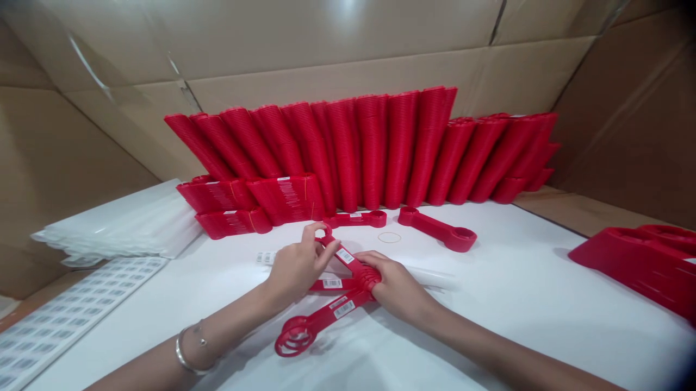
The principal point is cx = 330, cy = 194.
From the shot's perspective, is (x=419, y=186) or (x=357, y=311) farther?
(x=419, y=186)

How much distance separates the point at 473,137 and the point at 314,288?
488mm

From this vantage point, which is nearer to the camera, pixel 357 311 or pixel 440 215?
pixel 357 311

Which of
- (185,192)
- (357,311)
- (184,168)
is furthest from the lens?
(184,168)

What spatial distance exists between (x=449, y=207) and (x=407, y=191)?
12.3cm

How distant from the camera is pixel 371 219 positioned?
1.315 ft

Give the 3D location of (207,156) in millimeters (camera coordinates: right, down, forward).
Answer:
(-265, -109, 371)

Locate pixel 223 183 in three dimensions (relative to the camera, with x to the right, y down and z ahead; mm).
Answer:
(-241, -36, 389)

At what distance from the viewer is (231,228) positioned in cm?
41.6

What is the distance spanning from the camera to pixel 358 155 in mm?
396

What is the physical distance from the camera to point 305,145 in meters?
0.37

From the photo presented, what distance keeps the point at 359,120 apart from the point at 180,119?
1.124 feet

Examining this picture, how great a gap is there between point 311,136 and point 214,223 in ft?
1.12

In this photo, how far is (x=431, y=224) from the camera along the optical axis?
0.34 meters

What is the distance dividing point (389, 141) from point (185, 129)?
16.10 inches

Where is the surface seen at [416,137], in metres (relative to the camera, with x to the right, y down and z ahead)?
(0.184, -0.161, 0.364)

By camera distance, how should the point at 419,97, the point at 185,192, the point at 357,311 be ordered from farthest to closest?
the point at 185,192, the point at 419,97, the point at 357,311

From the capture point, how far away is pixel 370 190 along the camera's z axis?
444 mm

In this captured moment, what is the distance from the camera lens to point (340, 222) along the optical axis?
1.343 feet

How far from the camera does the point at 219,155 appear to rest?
0.37 metres

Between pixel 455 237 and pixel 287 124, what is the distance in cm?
42.3

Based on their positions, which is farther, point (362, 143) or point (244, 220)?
point (244, 220)

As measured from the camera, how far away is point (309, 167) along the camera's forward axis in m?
0.40
